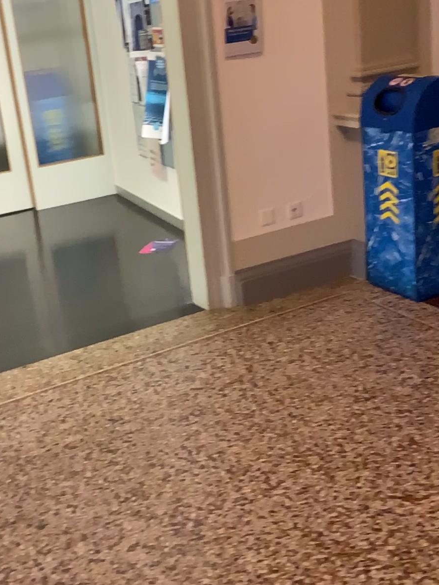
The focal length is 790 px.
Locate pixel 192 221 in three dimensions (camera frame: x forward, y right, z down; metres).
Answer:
(3.93, -0.14, -0.35)

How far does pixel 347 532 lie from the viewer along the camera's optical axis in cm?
240

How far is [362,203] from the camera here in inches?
163

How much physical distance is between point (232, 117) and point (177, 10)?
59cm

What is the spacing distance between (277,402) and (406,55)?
2236 millimetres

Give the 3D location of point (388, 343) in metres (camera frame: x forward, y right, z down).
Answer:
(3.56, 0.75, 0.22)

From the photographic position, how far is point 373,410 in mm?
3036

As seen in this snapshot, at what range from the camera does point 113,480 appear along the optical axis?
108 inches

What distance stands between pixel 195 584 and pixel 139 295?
2301 millimetres

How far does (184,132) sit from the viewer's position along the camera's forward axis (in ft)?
12.3

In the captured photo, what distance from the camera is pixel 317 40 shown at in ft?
13.1

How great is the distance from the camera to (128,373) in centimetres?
349

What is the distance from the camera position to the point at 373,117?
3.81m

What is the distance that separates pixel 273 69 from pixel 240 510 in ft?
7.40

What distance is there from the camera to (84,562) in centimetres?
237

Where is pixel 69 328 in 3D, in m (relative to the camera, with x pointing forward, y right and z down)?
(4.02, -0.76, 0.19)
